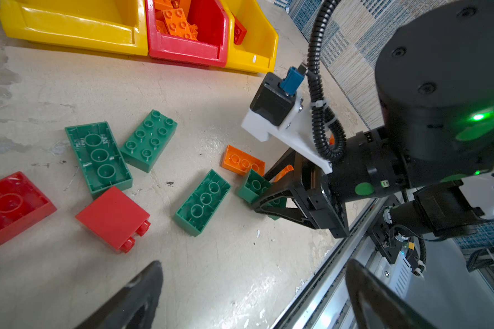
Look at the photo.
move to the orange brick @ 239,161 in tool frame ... Left by 0.7 inches, down by 1.3 inches, forward by 6.9 inches.
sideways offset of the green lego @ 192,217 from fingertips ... Left by 2.4 inches.
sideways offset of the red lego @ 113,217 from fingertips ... Left by 4.4 inches.
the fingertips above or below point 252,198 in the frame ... Below.
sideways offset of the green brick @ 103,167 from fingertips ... Left by 5.3 inches.
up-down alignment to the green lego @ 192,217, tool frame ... Down by 1.8 inches.
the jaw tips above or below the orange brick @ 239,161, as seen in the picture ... Below.
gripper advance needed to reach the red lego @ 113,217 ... 2.1 inches.
